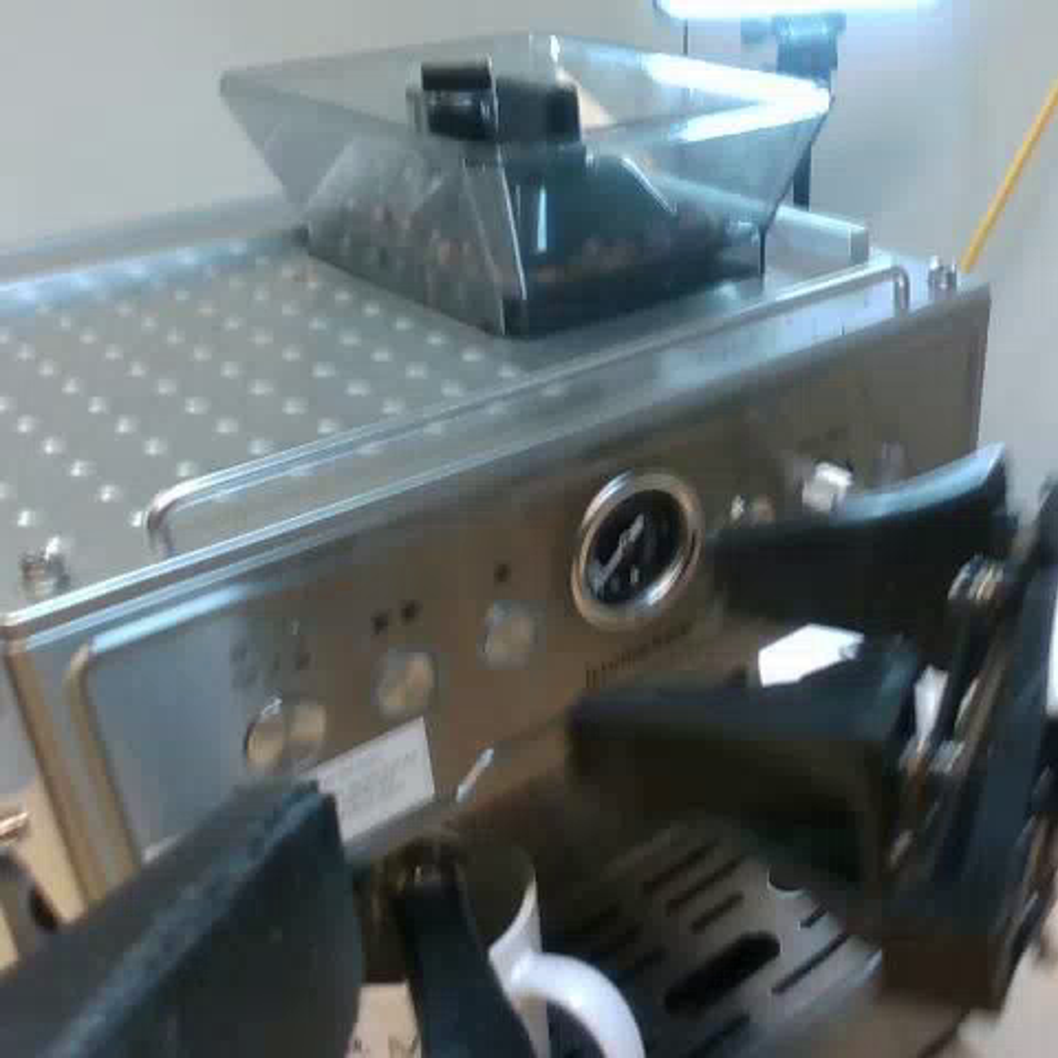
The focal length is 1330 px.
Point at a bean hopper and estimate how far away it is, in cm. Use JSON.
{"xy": [530, 166], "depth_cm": 35.8}
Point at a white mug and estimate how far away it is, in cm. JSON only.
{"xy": [536, 970], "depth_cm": 41.9}
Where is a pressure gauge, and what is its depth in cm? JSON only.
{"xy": [638, 547], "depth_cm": 36.2}
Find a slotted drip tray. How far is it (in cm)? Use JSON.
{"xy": [706, 926], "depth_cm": 54.4}
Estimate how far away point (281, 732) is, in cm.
30.0
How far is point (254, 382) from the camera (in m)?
0.354
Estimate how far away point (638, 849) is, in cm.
57.8
